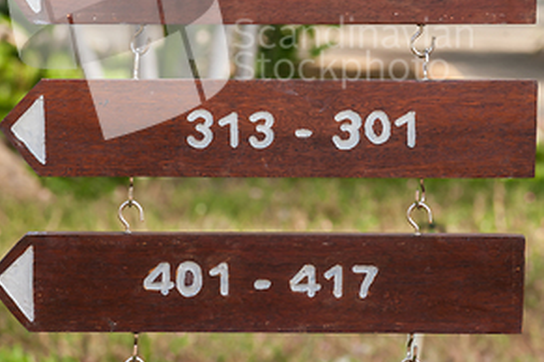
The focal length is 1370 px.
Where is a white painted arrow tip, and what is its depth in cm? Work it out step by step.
Location: (21, 282)
Edges: (21, 254), (28, 320)
Apparent span = sqrt((28 - 21)^2 + (320 - 254)^2) = 66 px
Physical span: about 7.5 cm
Depth = focal length * physical span / apparent span = 1370 * 7.5 / 66 = 155.7 cm
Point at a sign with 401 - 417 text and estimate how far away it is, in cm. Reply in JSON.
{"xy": [264, 282], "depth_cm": 154.8}
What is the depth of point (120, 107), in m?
1.54
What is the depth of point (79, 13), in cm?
154.0
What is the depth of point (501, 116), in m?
1.54
